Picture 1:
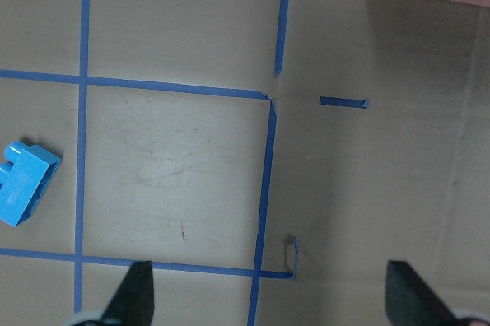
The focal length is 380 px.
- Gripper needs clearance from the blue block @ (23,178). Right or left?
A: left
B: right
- B
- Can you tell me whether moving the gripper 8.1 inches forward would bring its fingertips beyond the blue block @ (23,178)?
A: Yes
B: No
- B
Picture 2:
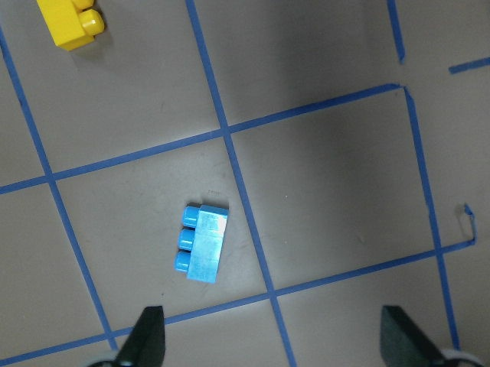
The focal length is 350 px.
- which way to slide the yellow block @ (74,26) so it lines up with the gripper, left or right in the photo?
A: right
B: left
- A
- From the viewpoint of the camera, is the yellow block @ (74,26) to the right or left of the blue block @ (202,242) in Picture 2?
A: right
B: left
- B
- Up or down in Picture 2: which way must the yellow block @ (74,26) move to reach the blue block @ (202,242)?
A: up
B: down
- B
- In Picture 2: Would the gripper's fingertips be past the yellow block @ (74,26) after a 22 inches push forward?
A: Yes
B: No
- A
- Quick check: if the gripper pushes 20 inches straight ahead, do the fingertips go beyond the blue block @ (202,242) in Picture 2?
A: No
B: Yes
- B
